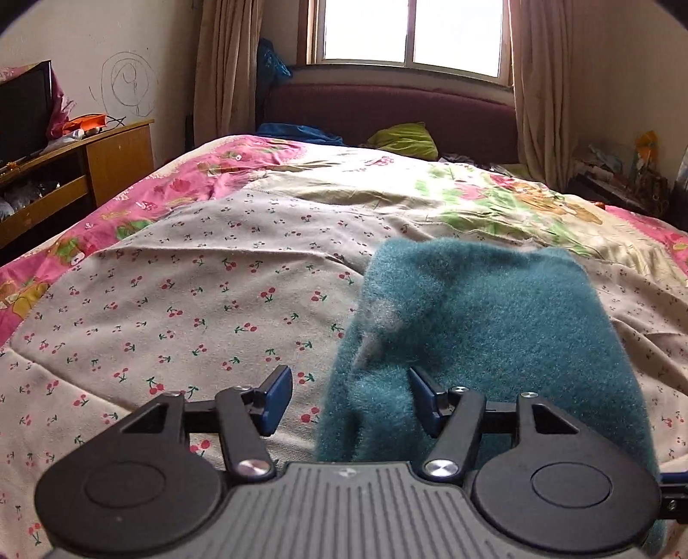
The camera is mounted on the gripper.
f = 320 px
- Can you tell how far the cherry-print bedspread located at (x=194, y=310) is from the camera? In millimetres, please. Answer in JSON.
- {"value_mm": 267}
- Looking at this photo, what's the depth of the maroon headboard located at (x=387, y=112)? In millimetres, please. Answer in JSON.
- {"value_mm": 1688}
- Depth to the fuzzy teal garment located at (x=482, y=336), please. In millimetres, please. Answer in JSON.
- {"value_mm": 175}
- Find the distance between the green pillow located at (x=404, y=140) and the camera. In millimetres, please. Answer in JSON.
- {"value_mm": 1603}
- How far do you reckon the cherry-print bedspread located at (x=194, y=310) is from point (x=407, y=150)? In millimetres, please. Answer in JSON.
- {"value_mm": 1616}
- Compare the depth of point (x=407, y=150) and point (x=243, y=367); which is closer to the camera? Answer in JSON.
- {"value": "point (x=243, y=367)"}
